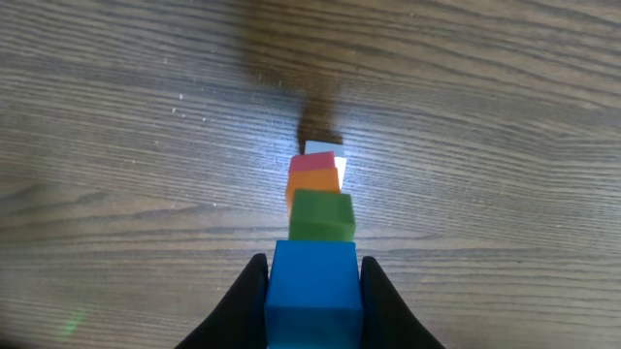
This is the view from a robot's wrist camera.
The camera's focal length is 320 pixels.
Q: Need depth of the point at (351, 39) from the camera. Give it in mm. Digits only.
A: 191
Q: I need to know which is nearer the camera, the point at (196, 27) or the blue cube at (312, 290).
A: blue cube at (312, 290)
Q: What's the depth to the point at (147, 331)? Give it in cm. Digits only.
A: 29.5
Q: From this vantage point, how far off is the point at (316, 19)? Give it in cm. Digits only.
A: 18.7
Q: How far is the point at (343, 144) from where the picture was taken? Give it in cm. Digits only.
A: 21.7
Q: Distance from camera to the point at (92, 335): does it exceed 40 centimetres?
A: No.
